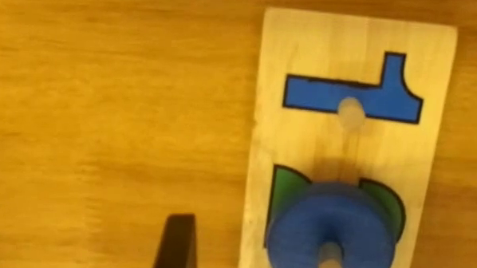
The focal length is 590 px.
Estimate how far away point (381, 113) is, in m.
0.174
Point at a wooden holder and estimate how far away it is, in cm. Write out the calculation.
Location: (415, 89)
Edge pixels: (247, 180), (424, 200)
Span in pixels = sqrt((424 - 247)^2 + (200 - 180)^2) = 178 px
Actual span: about 5.6 cm
Distance from the camera = focal length * actual span / span in pixels = 590 * 5.6 / 178 = 18.6 cm
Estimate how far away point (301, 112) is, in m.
0.176
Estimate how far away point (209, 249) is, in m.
0.200
